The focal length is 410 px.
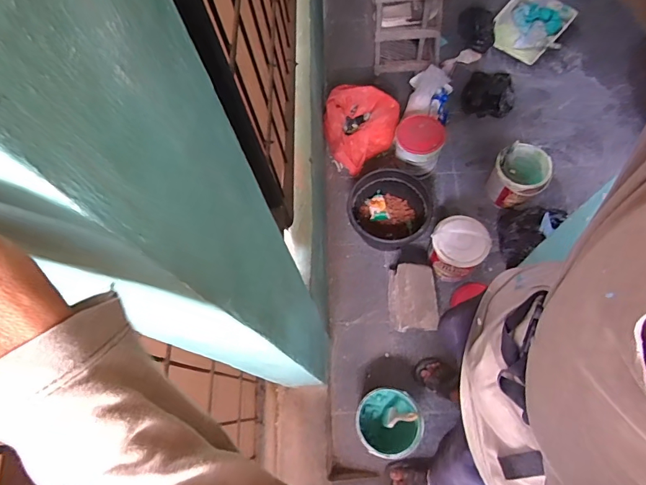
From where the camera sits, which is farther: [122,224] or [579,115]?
[579,115]

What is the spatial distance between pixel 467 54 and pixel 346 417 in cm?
163.1

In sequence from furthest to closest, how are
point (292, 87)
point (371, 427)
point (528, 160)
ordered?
point (528, 160) > point (371, 427) > point (292, 87)

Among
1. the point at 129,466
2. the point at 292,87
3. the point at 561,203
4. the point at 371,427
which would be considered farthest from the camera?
the point at 561,203

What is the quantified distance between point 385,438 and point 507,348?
0.913 metres

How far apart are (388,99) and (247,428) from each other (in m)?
1.317

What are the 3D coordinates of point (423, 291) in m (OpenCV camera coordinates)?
(0.331, 0.161, 1.362)

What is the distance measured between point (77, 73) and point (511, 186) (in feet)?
4.928

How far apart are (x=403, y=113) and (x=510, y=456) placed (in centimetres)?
154.5

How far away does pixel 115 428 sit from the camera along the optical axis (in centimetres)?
15.5

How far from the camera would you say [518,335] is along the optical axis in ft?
1.616

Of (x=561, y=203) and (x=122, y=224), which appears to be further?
(x=561, y=203)

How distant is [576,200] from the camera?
1629mm

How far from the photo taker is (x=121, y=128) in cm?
20.3

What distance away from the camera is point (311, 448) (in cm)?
127.4

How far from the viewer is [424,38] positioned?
1.683 metres

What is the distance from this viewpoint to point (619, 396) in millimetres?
252

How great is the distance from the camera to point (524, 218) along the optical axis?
145.6 cm

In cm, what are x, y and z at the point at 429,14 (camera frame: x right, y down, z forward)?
(42.1, -89.7, 162.2)

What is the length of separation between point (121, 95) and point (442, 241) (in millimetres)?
1283

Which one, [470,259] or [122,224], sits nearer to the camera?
[122,224]

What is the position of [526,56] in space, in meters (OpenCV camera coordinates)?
(0.901, -0.821, 1.822)

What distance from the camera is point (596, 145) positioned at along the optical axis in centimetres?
168.9
